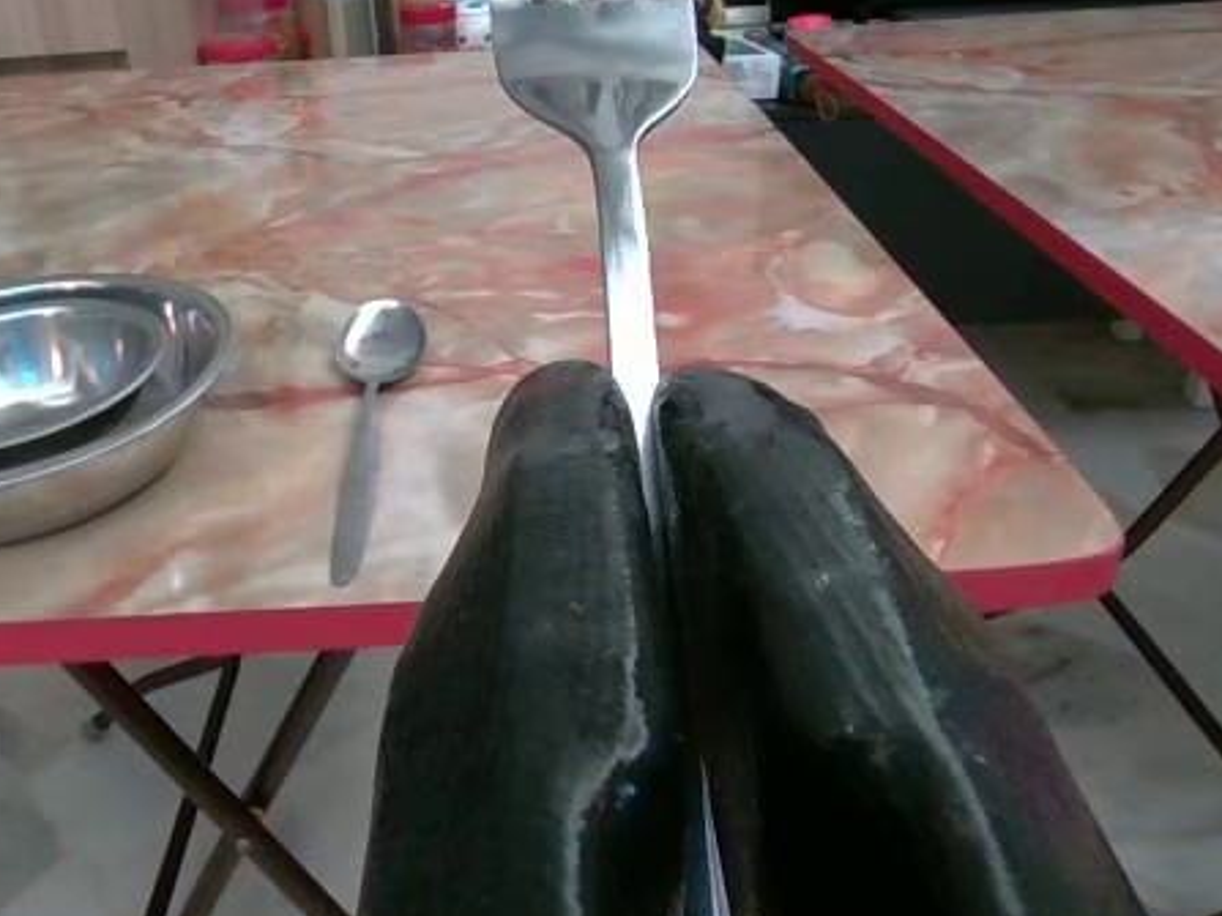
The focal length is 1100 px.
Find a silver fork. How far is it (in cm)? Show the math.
Pixel: (600, 64)
Edges: (498, 74), (694, 59)
Size in pixels = √((694 - 498)² + (74 - 59)²) = 197 px
Real size ≈ 2.3 cm
Depth = focal length × real size / size in pixels = 1100 × 2.3 / 197 = 12.8 cm
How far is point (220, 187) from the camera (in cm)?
76.9
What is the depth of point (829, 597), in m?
0.063
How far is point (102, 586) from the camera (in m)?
0.369
